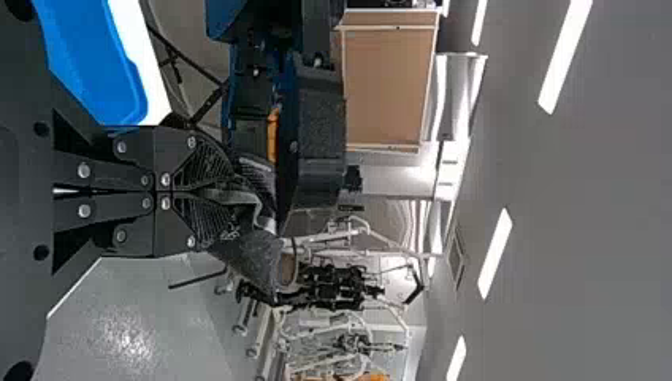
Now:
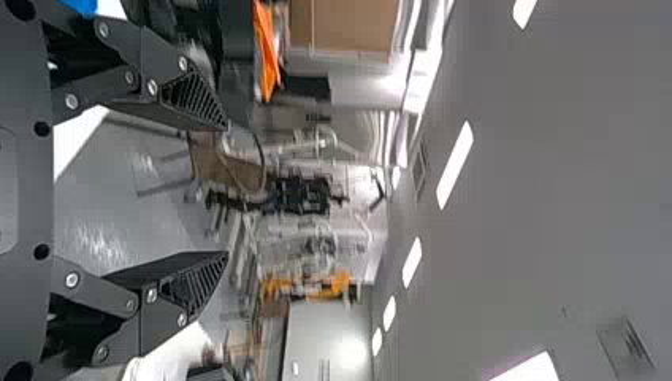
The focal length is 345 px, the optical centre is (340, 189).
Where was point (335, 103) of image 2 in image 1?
[366, 193]
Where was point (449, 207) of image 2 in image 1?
[492, 299]
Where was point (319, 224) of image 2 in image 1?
[352, 318]
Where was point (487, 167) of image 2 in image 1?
[532, 255]
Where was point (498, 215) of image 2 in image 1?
[552, 309]
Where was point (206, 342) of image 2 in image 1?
out of view
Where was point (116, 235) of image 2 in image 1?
[142, 333]
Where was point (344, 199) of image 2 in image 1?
[379, 290]
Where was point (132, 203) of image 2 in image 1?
[162, 298]
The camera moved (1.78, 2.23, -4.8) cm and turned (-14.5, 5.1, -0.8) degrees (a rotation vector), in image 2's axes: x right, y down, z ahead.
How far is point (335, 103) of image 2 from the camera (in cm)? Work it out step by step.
Same point in image 1: (366, 193)
Lens distortion: small
With the camera's turn undone = (366, 193) rotated by (14.5, -5.1, 0.8) degrees = (336, 104)
Shift in x = 336 − 335 = 1 px, too small to triangulate
Estimated depth ≈ 532.1 cm
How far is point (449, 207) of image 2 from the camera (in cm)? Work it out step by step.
Same point in image 1: (492, 299)
Lens distortion: small
With the camera's turn undone = (492, 299) rotated by (14.5, -5.1, 0.8) degrees = (450, 208)
Shift in x = 450 − 449 = 1 px, too small to triangulate
Estimated depth ≈ 435.6 cm
